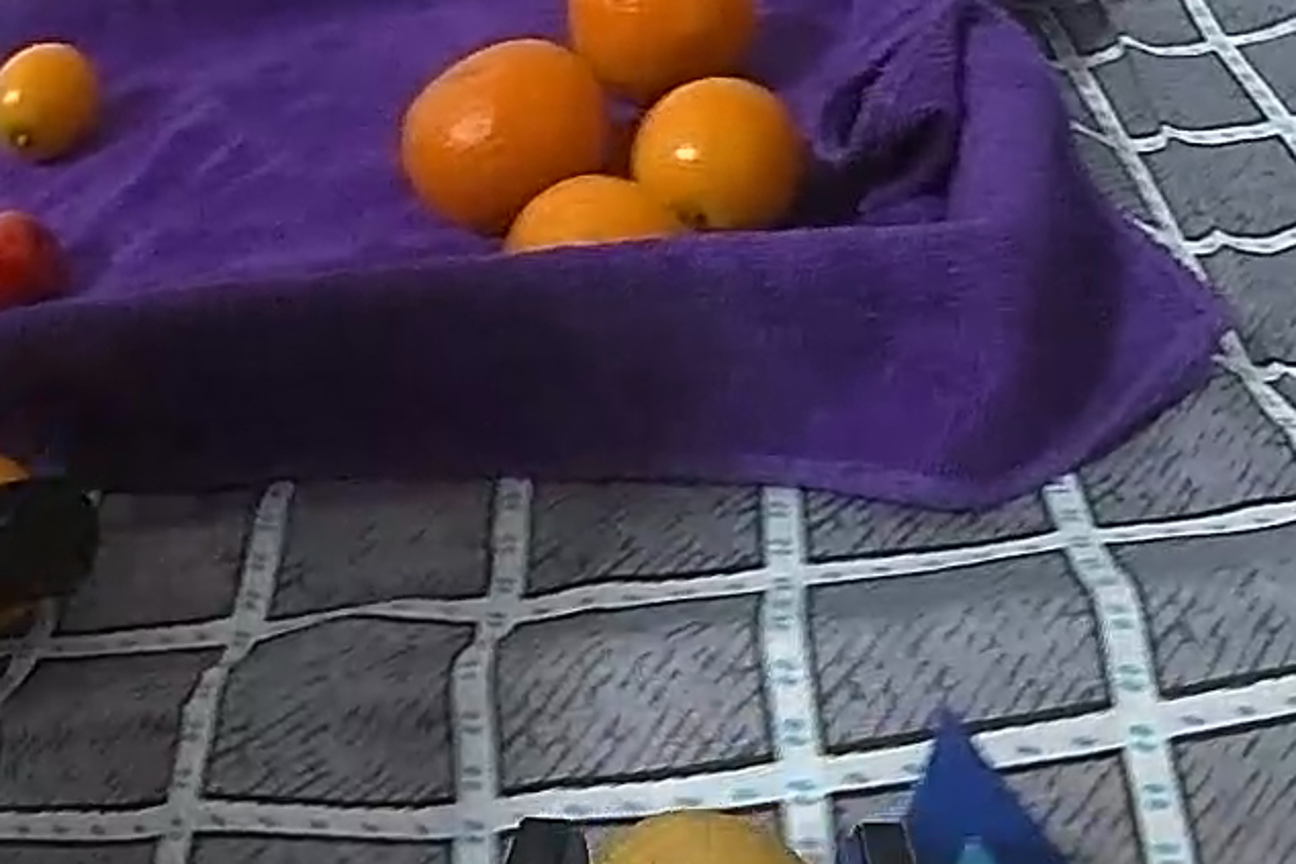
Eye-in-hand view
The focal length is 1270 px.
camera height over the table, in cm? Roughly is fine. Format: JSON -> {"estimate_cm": 13}
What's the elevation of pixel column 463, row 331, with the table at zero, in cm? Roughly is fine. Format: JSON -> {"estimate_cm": 3}
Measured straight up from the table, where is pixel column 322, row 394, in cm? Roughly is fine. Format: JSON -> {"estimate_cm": 2}
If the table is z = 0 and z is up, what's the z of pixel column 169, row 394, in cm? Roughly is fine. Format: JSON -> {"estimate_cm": 2}
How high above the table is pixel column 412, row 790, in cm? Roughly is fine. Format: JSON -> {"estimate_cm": 0}
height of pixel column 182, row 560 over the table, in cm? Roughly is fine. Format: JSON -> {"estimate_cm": 0}
